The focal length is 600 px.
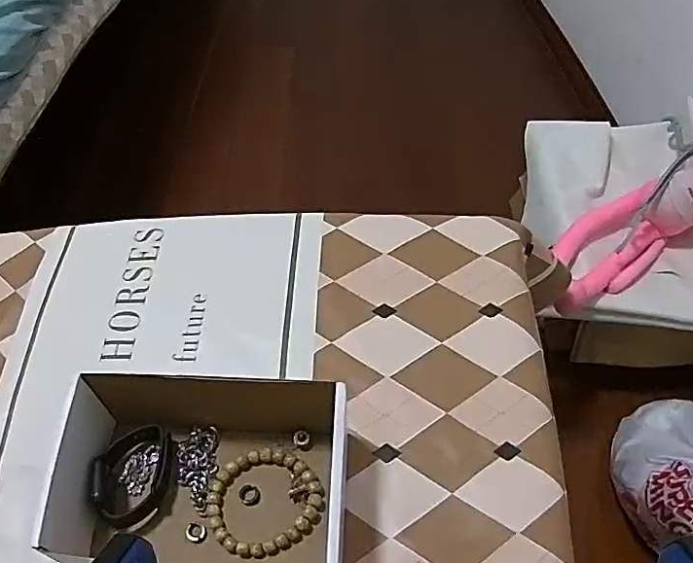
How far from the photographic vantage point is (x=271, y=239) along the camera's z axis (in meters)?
0.52

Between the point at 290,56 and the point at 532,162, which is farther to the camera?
the point at 290,56

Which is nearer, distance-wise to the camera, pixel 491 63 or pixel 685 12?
pixel 685 12

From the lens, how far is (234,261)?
509 millimetres

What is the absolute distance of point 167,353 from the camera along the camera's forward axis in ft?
1.48

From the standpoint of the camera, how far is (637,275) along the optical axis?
2.625 feet

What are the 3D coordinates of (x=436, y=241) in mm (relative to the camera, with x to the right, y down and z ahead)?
(77, -35, 515)

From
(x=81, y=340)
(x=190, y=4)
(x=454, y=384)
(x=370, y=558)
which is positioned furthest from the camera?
(x=190, y=4)

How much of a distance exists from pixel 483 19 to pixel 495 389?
163.5 centimetres

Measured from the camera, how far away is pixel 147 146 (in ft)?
4.45

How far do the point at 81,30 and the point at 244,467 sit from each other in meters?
0.90

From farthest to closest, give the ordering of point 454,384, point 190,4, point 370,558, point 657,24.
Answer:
point 190,4 → point 657,24 → point 454,384 → point 370,558

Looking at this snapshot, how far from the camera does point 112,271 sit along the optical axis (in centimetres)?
50.9

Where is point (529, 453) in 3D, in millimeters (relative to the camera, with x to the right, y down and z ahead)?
(126, 117, 387)

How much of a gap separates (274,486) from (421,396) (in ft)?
0.40

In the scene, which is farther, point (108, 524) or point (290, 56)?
point (290, 56)

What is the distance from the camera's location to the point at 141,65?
1.61 m

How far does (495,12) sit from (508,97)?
21.26 inches

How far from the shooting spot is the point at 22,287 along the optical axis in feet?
1.65

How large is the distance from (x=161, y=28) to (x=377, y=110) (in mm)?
870

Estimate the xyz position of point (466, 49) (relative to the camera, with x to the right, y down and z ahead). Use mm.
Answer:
(326, -674, 1607)

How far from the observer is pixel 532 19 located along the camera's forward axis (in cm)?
173.0

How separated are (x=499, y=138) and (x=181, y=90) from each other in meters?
0.82
